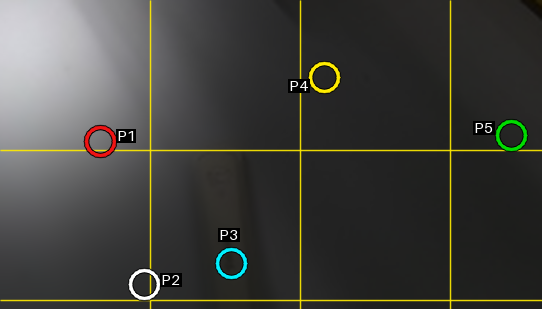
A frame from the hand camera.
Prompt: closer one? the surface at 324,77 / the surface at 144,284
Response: The surface at 144,284

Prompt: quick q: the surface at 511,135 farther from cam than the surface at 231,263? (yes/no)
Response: Yes

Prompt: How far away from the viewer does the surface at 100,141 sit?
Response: 20 cm

